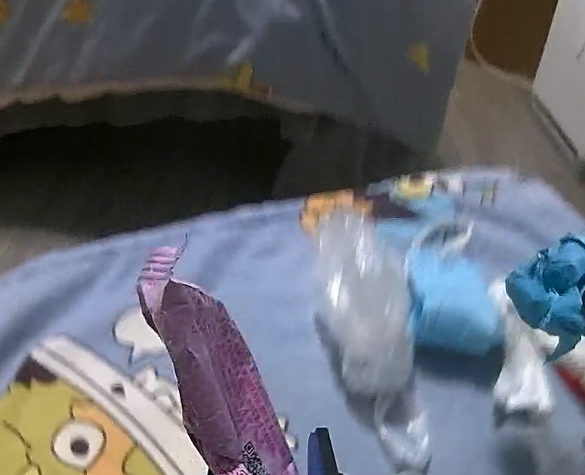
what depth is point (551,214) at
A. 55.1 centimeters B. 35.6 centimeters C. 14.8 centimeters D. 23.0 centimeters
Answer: B
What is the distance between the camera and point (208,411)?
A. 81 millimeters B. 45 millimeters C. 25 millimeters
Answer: A
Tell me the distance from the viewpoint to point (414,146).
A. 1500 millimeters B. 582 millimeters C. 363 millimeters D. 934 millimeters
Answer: B
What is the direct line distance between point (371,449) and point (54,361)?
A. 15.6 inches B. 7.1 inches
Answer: B
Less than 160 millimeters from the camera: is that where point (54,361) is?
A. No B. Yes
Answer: A
